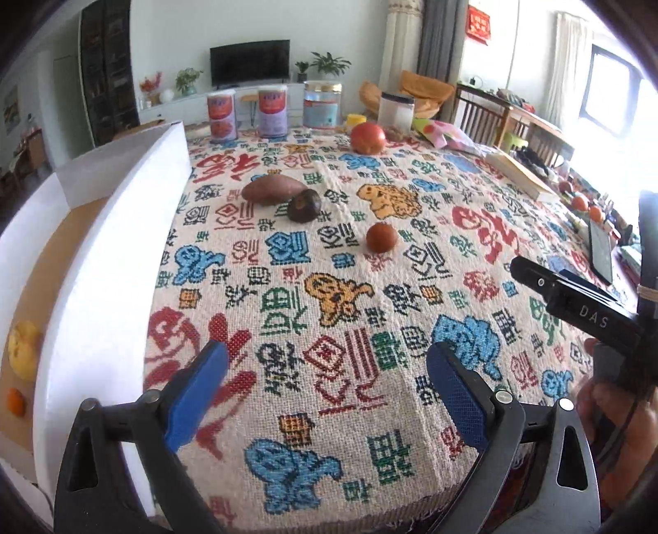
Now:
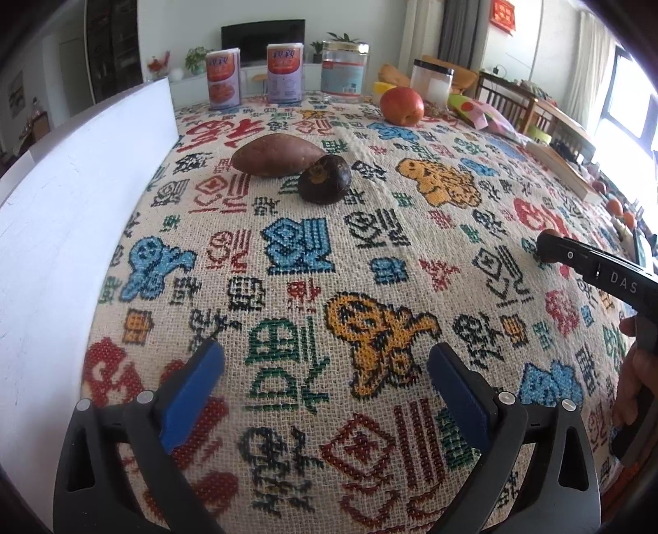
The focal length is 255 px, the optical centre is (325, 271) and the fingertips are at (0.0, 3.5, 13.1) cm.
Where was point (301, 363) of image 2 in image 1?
[292, 309]
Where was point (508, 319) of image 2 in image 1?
[426, 287]
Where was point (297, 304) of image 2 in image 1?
[289, 280]
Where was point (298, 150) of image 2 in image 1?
[286, 185]
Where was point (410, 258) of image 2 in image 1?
[357, 253]
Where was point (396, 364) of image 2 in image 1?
[345, 309]
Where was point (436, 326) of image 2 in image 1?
[371, 290]
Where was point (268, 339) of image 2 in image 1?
[273, 298]
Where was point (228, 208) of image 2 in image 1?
[242, 226]
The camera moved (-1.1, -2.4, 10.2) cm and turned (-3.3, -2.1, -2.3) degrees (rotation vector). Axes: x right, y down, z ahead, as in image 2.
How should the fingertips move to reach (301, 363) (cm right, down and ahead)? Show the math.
Match in image 1: (292, 309)
Lens distortion: small
Without the rotation = (292, 309) rotated by (3.3, 2.1, 2.3) degrees = (300, 293)
Disparity in y = 293 - 363 = -70 px
Pixels from centre = 293 - 271 = 22 px
Depth = (focal length × move down - pixels from centre × move ahead) / disparity = (255 × (-2.4) - 22 × 10.2) / (-70) = (-612 - 224.4) / (-70) = -836.4 / (-70) = 11.9 cm
Right of the camera ≈ -1.2 cm
Down from the camera ≈ 4.5 cm
From the fingertips = (right, down, depth) - fingertips = (-1.2, 4.5, 11.9) - (0.0, 3.5, 13.1) = (-1.2, 1.0, -1.2) cm
Between the fingers? yes
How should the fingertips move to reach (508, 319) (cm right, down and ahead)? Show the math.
Match in image 1: (426, 287)
Lens distortion: too large to triangulate
Depth ≈ 13.1 cm
Right of the camera ≈ 11.7 cm
Down from the camera ≈ 3.1 cm
From the fingertips = (right, down, depth) - fingertips = (11.7, 3.1, 13.1) - (0.0, 3.5, 13.1) = (11.7, -0.4, 0.0) cm
Between the fingers? no
